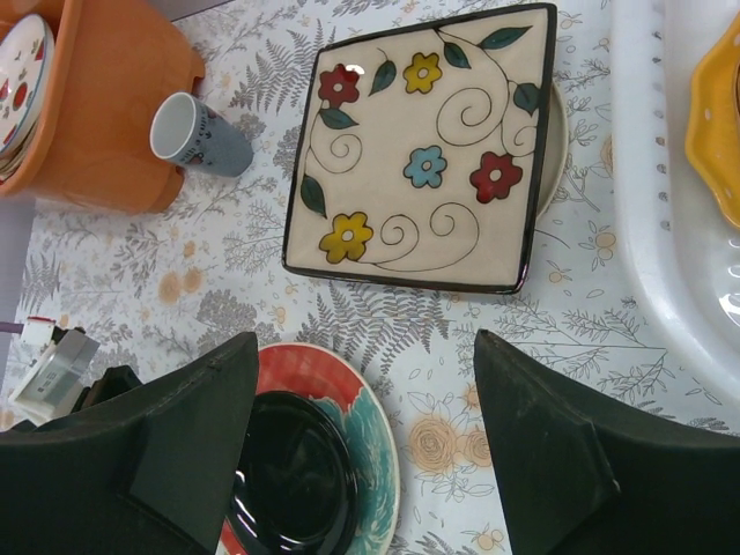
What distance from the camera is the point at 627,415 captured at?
0.080 metres

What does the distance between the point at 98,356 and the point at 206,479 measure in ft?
1.960

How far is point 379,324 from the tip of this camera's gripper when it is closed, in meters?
0.251

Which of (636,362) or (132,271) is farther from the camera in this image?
(132,271)

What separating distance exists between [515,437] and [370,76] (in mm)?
358

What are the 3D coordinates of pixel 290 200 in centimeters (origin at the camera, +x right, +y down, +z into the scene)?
(-7.1, -7.3, 40.5)

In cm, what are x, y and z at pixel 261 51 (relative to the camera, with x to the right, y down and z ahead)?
(-12.6, -26.9, 52.5)

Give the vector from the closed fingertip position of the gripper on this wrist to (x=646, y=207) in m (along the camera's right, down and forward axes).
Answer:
(0.112, -0.049, 0.031)

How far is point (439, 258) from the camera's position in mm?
335

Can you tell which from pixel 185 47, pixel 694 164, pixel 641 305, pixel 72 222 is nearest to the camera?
pixel 641 305

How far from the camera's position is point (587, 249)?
325 mm

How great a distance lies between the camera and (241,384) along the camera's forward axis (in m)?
0.129

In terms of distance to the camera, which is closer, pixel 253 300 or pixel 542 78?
pixel 542 78

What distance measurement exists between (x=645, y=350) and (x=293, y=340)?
0.973 ft

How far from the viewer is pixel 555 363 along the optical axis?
326 millimetres

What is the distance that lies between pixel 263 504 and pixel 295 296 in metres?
0.190

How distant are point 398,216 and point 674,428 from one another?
0.300 metres

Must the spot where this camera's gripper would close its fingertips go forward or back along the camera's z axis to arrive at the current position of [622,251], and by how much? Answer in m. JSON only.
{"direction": "forward", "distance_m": 0.034}

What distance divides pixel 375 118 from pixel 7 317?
0.731 metres

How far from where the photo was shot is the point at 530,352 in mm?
335

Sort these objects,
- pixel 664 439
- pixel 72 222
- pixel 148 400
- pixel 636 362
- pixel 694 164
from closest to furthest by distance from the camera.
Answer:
pixel 664 439, pixel 148 400, pixel 694 164, pixel 636 362, pixel 72 222

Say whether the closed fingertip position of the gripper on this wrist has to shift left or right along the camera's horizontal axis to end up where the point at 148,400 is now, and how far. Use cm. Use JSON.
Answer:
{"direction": "left", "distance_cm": 4.2}

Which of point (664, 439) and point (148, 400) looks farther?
point (148, 400)

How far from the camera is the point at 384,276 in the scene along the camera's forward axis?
349 mm

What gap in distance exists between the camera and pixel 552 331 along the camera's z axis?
330mm

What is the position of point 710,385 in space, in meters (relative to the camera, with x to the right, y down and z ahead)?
(0.124, 0.038, 0.164)

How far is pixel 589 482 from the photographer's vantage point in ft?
0.233
